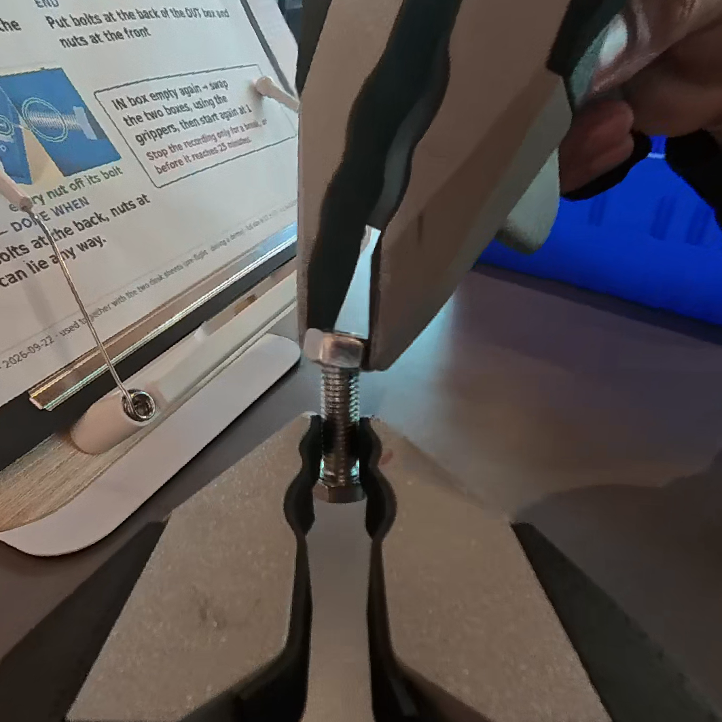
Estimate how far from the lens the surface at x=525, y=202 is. about 14.8 centimeters
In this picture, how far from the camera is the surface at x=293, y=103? about 33.3 centimeters
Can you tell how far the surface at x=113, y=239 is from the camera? about 22.3 centimeters
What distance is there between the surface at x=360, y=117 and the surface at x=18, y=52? about 15.3 centimeters
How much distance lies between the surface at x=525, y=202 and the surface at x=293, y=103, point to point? about 22.3 centimeters
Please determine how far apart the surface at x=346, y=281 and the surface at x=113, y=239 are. about 12.3 centimeters
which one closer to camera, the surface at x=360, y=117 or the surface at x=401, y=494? the surface at x=401, y=494
